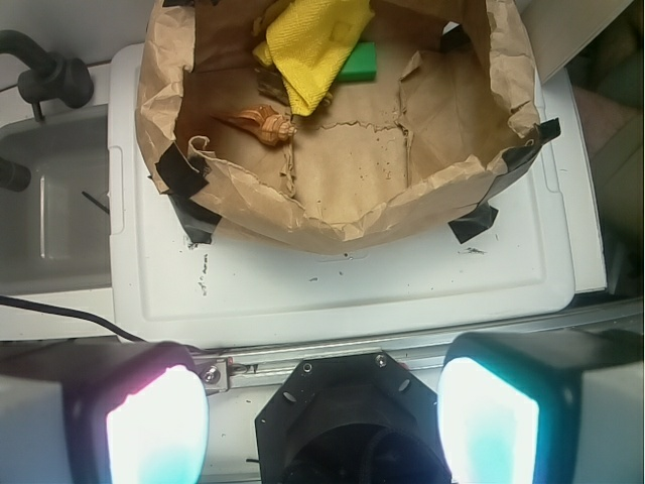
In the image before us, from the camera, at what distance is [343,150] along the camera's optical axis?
30.1cm

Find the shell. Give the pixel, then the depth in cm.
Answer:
[264, 124], 27.5 cm

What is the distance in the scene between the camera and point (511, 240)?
0.946 ft

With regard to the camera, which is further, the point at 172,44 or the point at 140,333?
the point at 140,333

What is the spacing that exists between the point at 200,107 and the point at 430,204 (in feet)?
0.779

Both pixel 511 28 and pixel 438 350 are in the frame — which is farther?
pixel 438 350

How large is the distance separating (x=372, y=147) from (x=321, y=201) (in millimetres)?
68

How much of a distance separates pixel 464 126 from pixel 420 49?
0.085 meters

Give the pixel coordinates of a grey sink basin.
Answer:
[51,202]

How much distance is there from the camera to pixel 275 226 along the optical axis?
17.2 cm

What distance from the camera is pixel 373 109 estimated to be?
0.303 meters

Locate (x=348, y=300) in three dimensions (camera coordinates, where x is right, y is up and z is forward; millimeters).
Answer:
(36, -47, 288)

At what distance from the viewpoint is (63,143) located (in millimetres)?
354

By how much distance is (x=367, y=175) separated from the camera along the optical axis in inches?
11.75

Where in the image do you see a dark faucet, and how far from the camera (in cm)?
[45, 72], 28.4 cm

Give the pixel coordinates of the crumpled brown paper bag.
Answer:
[334, 227]

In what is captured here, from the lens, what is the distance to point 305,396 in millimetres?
257

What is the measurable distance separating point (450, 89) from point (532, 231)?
0.489 feet

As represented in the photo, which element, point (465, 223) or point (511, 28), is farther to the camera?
point (465, 223)

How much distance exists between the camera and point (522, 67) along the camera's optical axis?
0.187m

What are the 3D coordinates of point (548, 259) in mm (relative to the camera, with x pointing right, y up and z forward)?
(217, -11, 286)
